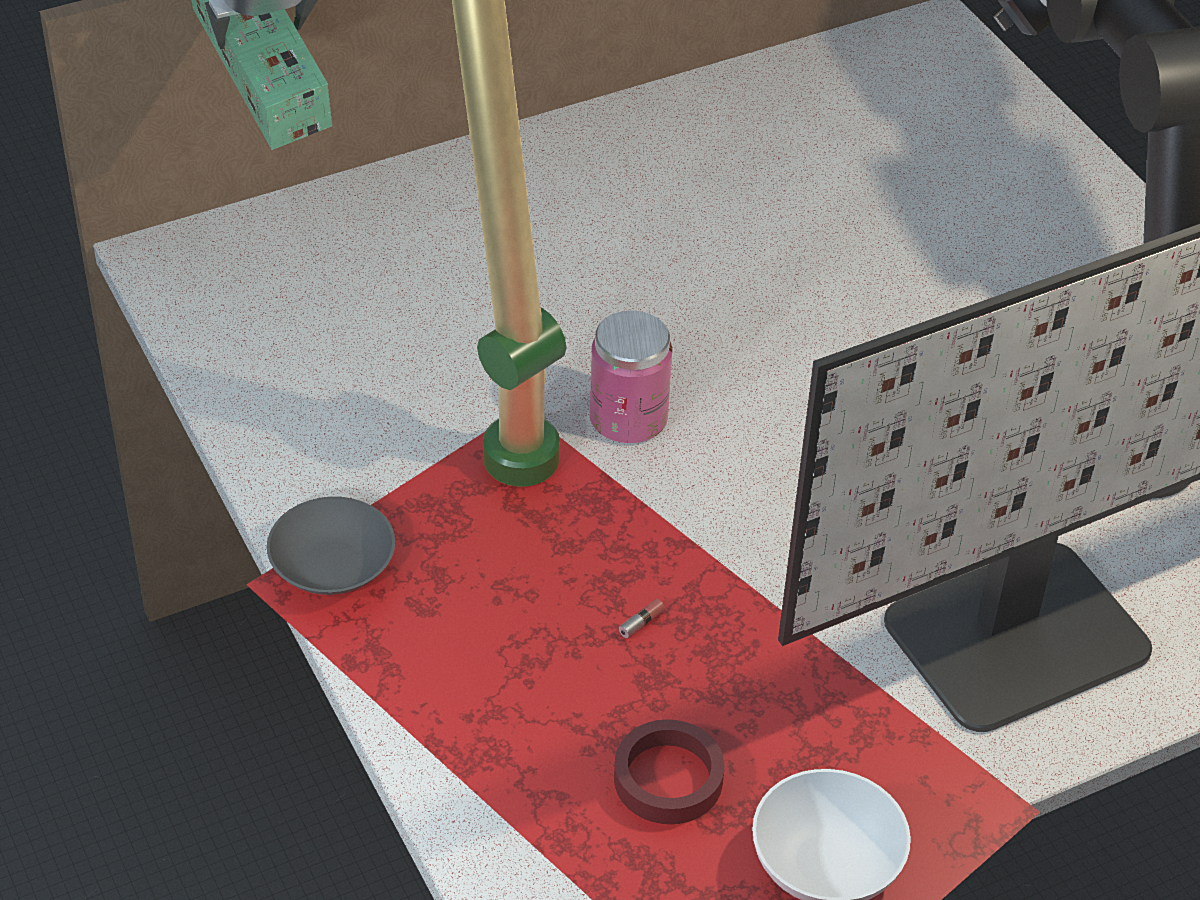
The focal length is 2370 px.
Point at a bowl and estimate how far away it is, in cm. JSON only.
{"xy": [330, 545], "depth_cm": 234.4}
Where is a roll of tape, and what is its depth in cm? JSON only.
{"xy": [663, 805], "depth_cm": 211.4}
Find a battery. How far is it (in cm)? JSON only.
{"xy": [641, 618], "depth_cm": 227.7}
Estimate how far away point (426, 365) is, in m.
2.530
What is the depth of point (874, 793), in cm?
211.1
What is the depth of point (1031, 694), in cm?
223.0
